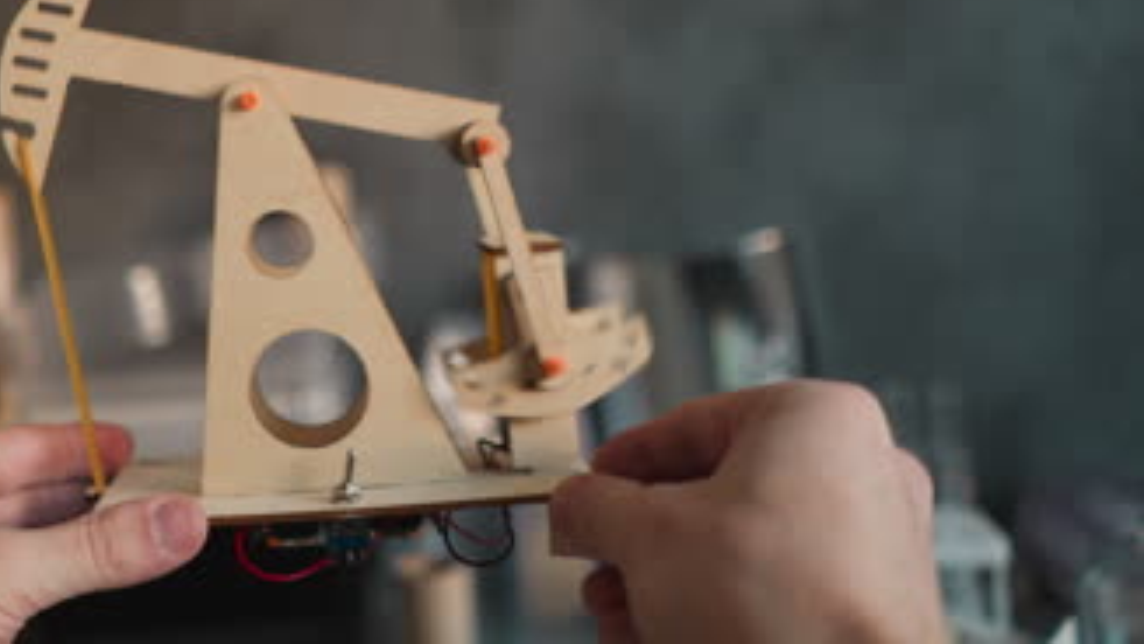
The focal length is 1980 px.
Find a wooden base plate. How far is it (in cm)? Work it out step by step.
Pixel: (323, 498)
Opposite edges: (106, 495), (551, 495)
Apparent size = 551 - 106 = 445 px
Actual size ~ 14.2 cm
Depth = focal length * actual size / apparent size = 1980 * 14.2 / 445 = 63.2 cm
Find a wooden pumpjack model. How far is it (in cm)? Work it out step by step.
Pixel: (327, 288)
Opposite edges: (19, 22), (551, 484)
Apparent size = sqrt((551 - 19)**2 + (484 - 22)**2) = 705 px
Actual size ~ 23.1 cm
Depth = focal length * actual size / apparent size = 1980 * 23.1 / 705 = 64.9 cm
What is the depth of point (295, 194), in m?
0.651
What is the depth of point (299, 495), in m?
0.644
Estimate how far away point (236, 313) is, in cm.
65.0
